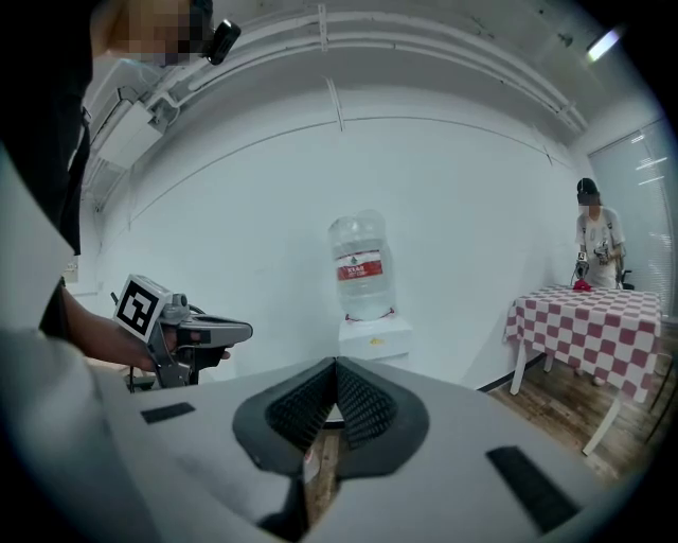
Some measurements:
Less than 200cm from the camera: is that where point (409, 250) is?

Yes.

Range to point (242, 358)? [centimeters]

89.0cm.

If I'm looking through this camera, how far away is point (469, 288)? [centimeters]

81.7cm.

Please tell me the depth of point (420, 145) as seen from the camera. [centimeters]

82.7cm.

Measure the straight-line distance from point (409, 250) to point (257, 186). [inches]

39.4in.

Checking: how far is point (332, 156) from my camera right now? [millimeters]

853mm.

